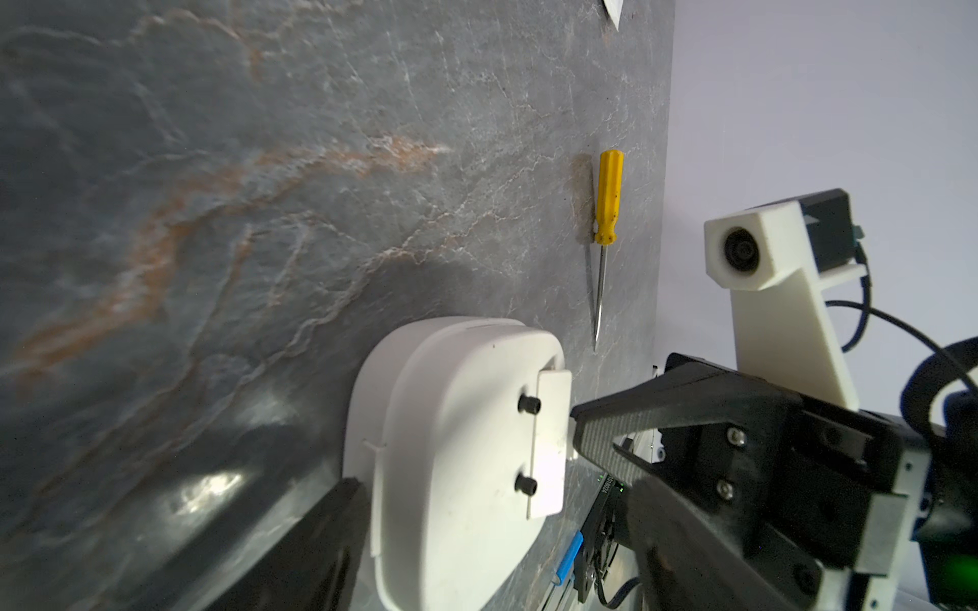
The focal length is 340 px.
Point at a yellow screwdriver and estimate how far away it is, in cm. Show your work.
Location: (613, 158)
Edges: (595, 351), (612, 149)
Size in the image = √((612 - 595)² + (351 - 149)²) = 203 px
Physical size ≈ 16.1 cm
Depth = focal length · physical size / size in the image = 340 · 16.1 / 203 = 27.0 cm
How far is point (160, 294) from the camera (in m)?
0.07
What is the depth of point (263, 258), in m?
0.09
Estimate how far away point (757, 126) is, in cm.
48.4
